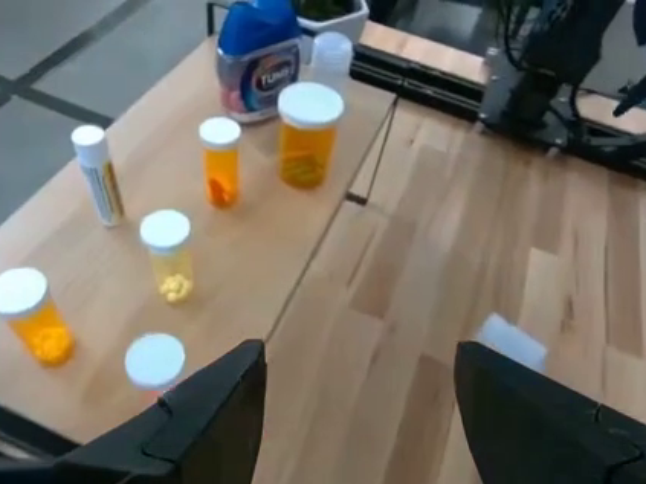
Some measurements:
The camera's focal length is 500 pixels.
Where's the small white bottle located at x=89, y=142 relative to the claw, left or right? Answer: left
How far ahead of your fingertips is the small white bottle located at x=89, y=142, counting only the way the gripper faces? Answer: around 0.20 m
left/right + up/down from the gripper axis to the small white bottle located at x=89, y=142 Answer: left: 0.15 m, up: 0.03 m
